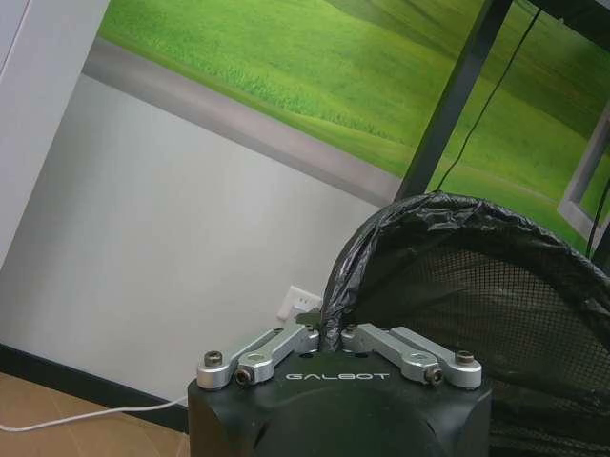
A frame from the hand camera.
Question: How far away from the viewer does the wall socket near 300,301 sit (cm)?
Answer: Approx. 89.2 centimetres.

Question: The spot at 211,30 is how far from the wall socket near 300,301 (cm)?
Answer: Approx. 64.0 centimetres.

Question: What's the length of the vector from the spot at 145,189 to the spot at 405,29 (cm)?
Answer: Approx. 70.0 centimetres.

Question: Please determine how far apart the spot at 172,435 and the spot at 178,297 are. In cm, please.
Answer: Approx. 32.6 centimetres.

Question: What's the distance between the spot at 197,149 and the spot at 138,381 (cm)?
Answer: Approx. 56.3 centimetres.

